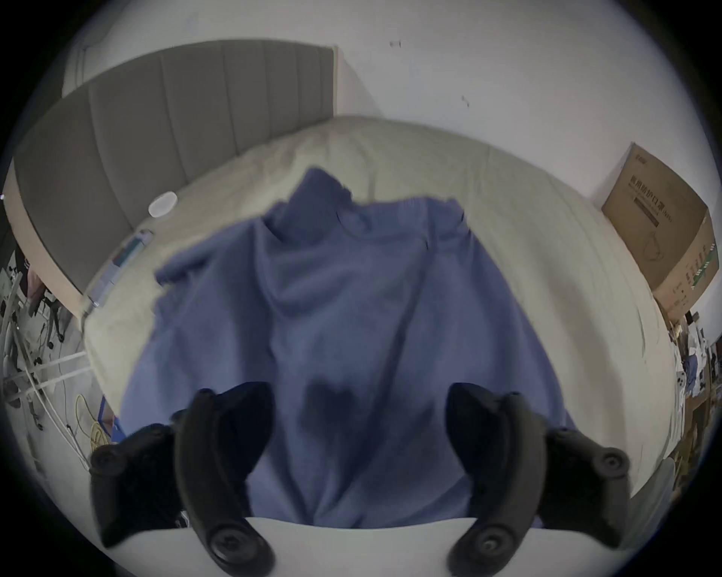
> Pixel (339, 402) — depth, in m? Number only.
0.127
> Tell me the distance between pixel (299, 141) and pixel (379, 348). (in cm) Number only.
56.3
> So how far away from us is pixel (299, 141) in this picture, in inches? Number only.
18.2
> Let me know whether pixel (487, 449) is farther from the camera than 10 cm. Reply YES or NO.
NO
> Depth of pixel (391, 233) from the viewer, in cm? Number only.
21.8
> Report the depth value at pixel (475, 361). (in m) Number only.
0.148
